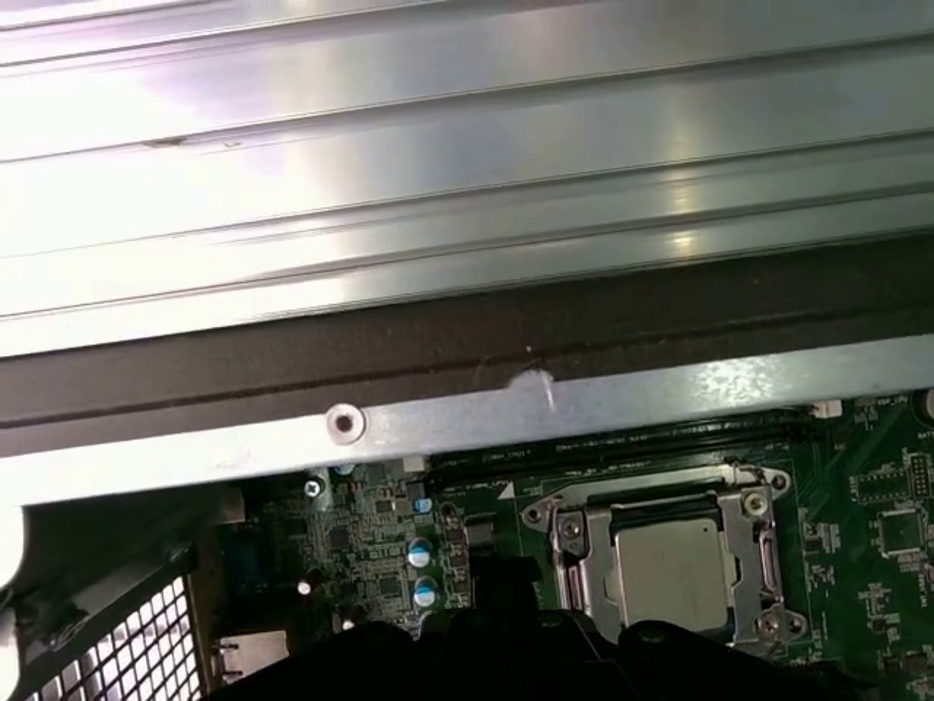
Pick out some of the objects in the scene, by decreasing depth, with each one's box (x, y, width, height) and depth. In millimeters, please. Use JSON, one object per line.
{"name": "green circuit board", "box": [252, 394, 682, 307], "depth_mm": 220}
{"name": "black memory slot", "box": [428, 409, 391, 82], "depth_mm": 215}
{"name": "silver computer processor", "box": [522, 464, 284, 192], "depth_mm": 212}
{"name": "blue capacitor", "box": [413, 577, 25, 32], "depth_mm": 212}
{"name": "blue capacitor", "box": [407, 537, 25, 31], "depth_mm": 211}
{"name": "black metal grille", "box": [29, 577, 174, 124], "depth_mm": 161}

